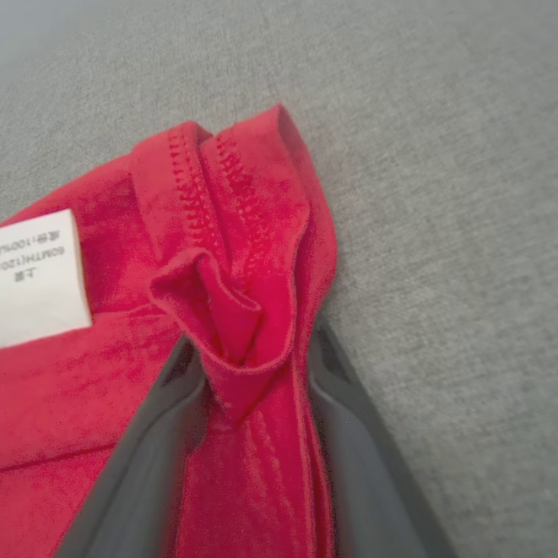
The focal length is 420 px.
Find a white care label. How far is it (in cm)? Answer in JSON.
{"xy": [32, 290], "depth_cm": 10.1}
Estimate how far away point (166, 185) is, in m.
0.10
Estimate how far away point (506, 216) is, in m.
0.09
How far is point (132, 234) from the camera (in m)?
0.11
